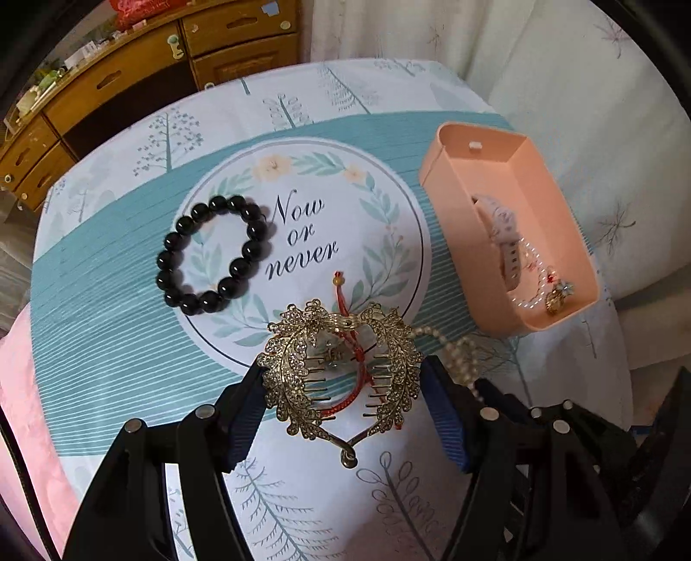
What is the distance between the camera and point 509,348?
A: 7.1 in
B: 12.4 in
A

Between point 509,348 and the gold leaf-shaped hair clip located at 341,367, how far is it?
A: 2.2 in
B: 3.4 in
C: 5.3 in
C

What depth would a depth sensor at the camera report for the gold leaf-shaped hair clip located at 341,367?
A: 6.5 in
B: 9.6 in
C: 14.2 in
D: 4.4 in
A

What's the range from the camera to point 521,332?
A: 2.8 in
B: 0.7 in
C: 1.4 in
D: 5.8 in
D

I'd like the distance from the camera to point 424,209.
A: 21.1 in
B: 5.0 in
C: 13.0 in
D: 8.1 in
D

